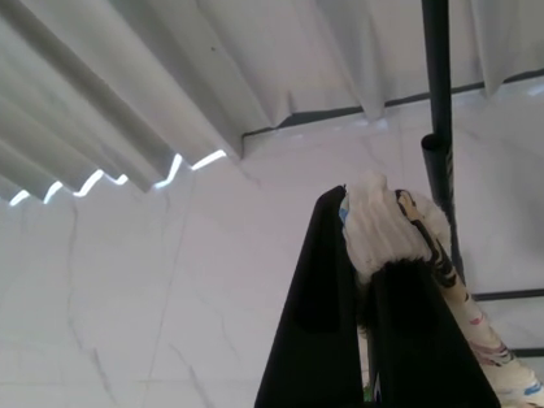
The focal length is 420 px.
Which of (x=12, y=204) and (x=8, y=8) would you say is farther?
(x=12, y=204)

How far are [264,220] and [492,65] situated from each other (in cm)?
87.0

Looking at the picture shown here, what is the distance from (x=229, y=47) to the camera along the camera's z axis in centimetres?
134.6

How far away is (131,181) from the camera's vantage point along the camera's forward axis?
1.68 meters

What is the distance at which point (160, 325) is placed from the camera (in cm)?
137.3

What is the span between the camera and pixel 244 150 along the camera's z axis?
1629 mm

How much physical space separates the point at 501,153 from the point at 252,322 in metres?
0.90

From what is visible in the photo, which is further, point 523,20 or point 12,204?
point 12,204

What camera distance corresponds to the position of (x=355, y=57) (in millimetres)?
1285

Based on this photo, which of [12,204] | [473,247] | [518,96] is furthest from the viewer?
[12,204]

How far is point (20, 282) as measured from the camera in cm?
172.4

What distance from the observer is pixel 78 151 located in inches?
66.32

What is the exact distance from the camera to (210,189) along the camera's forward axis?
159.5 centimetres

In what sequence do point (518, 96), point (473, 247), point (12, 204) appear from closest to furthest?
point (473, 247)
point (518, 96)
point (12, 204)

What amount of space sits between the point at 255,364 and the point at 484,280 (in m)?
0.66

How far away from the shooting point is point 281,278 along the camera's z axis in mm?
1291

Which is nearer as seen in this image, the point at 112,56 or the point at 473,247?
the point at 473,247

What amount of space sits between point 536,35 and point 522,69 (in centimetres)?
11.0

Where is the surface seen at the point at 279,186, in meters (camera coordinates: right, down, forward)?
(0.030, -0.060, 1.478)

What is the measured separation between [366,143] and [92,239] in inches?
43.17

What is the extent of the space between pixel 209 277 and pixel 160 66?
0.67m

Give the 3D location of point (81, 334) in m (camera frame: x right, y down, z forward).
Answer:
(-0.638, 0.440, 1.475)

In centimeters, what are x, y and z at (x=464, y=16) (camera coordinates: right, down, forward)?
(54.4, -53.3, 115.2)
